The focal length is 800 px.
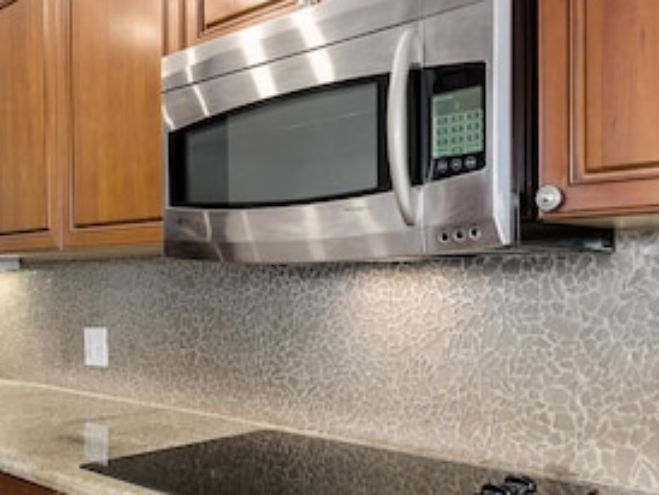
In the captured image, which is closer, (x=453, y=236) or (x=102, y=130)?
(x=453, y=236)

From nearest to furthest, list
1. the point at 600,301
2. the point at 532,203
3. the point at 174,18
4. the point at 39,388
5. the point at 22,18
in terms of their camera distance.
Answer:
the point at 532,203 → the point at 600,301 → the point at 174,18 → the point at 22,18 → the point at 39,388

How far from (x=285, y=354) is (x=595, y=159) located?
97cm

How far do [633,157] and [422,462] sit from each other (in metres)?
0.71

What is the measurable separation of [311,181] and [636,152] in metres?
0.53

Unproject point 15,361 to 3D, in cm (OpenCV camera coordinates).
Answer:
(-113, 41, 277)

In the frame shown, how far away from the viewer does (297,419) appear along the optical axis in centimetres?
188

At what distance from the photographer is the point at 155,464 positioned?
149 centimetres

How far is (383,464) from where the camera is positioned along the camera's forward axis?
1521 mm

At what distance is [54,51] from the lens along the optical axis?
2.07 m

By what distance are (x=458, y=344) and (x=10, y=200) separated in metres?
1.34

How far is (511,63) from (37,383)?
2068mm

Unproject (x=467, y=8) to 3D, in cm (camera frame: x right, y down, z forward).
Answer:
(19, -34, 121)

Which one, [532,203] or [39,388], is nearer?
[532,203]

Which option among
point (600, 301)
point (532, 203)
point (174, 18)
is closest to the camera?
point (532, 203)

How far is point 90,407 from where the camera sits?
2223 mm

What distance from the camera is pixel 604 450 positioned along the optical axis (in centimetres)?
142

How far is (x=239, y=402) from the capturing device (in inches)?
79.2

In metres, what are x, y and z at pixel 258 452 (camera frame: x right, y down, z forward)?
(-0.15, 0.42, 1.63)

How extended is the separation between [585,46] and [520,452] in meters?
0.73

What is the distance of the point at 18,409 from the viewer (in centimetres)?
216

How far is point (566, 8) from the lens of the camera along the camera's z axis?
119cm

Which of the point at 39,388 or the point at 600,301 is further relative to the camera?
the point at 39,388
